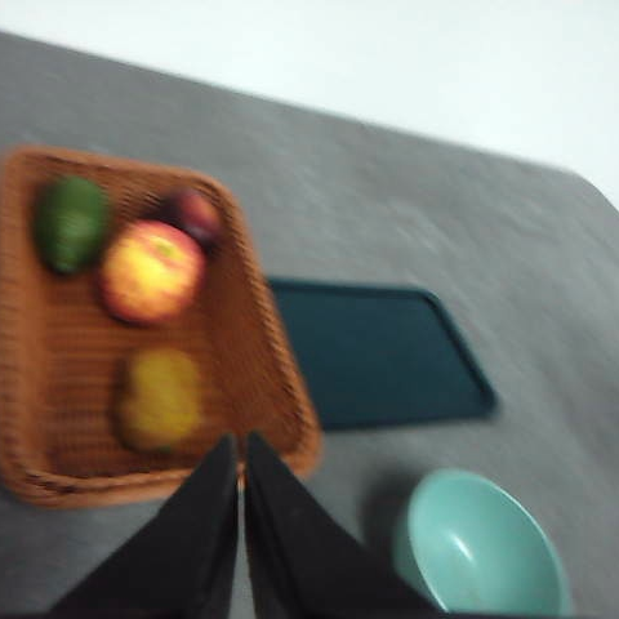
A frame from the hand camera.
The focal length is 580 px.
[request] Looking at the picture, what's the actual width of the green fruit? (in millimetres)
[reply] about 54 mm
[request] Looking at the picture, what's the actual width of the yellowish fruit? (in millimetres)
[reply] about 51 mm
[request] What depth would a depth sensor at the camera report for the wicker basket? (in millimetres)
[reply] about 334 mm
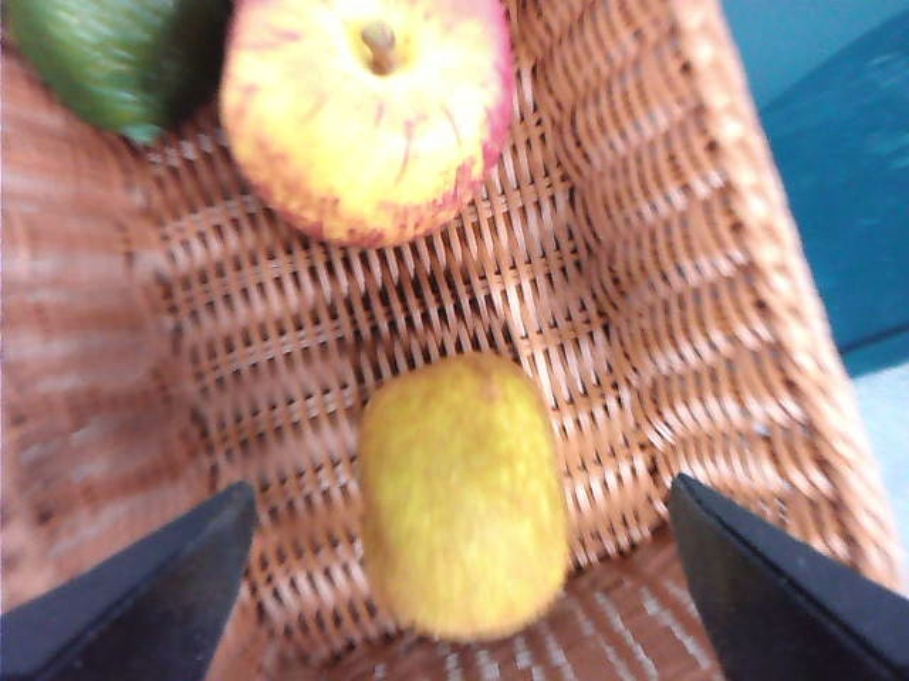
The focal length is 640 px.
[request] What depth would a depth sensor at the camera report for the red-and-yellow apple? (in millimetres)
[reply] about 137 mm
